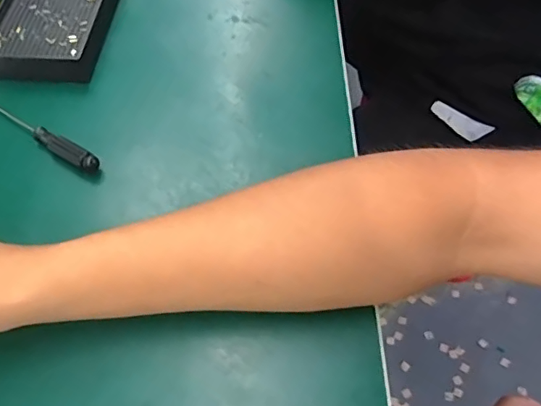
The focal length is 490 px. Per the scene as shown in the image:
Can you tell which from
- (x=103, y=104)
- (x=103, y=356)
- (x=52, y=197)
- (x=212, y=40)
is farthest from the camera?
(x=212, y=40)

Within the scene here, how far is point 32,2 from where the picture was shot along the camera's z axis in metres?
0.43

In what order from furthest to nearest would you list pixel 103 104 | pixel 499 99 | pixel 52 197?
pixel 499 99 → pixel 103 104 → pixel 52 197

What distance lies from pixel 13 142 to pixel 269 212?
0.22 meters

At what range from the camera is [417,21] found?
0.57 metres

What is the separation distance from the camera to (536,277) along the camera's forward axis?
25.6 centimetres

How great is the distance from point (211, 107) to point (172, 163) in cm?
6.0

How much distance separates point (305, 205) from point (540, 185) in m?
0.11

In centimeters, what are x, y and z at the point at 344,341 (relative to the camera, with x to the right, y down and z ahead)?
(4.3, 8.1, 28.4)

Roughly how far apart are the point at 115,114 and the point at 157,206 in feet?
0.31

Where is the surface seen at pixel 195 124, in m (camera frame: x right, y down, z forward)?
(-0.058, -0.060, 0.378)

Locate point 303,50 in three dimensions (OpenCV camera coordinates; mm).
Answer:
(26, -126, 418)

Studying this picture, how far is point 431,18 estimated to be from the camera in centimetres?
55.7

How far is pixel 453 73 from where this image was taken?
563 millimetres

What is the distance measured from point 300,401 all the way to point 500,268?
129 millimetres

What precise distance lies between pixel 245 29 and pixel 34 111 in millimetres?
186

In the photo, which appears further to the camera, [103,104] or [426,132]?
[426,132]

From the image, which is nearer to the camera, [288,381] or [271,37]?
[288,381]

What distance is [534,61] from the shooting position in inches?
20.94

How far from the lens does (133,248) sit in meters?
0.25

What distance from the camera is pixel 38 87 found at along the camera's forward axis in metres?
0.40

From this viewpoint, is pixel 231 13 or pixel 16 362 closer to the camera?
pixel 16 362

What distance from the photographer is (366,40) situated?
64.2cm
